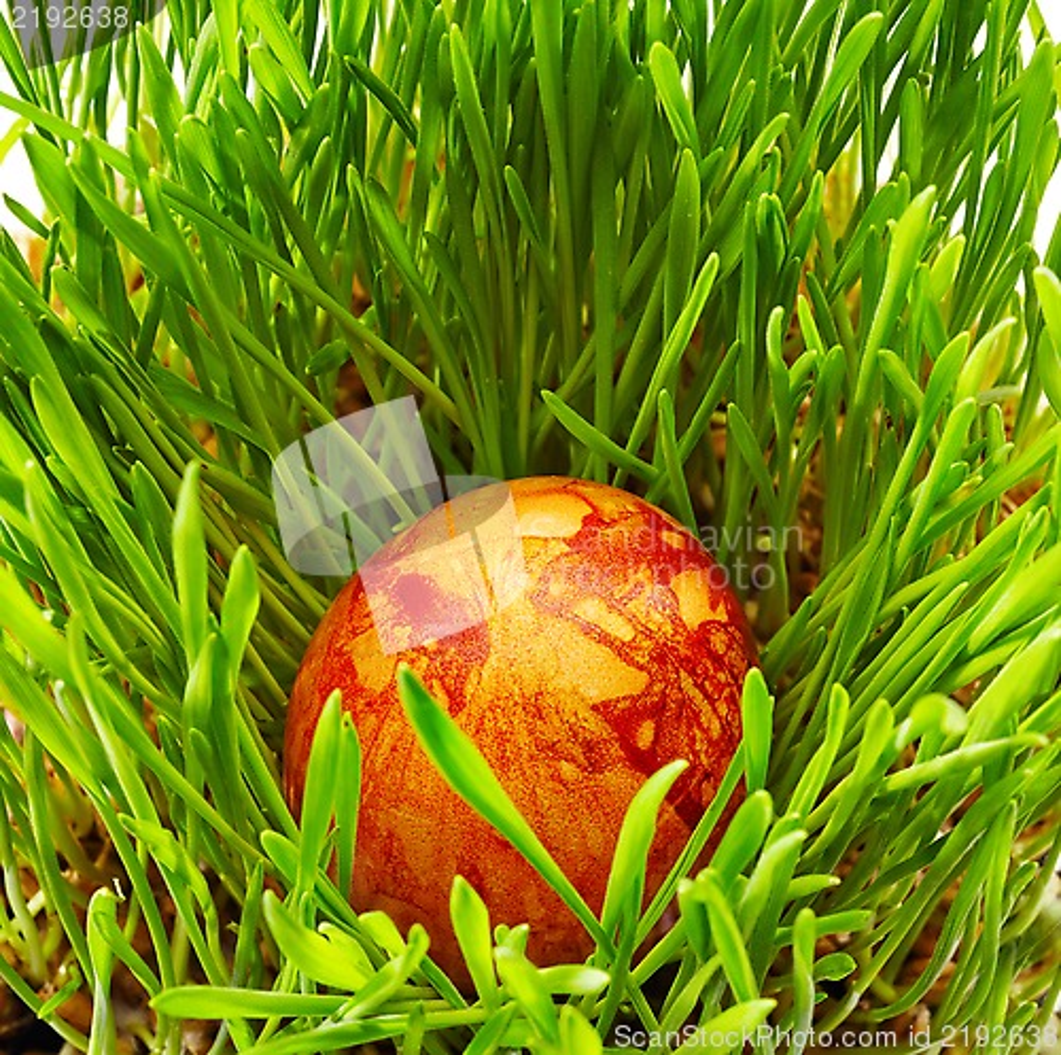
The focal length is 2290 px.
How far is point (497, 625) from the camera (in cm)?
21.4
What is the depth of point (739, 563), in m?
0.252
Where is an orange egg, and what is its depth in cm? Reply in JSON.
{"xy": [531, 695], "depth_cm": 21.0}
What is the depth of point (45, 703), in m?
0.189
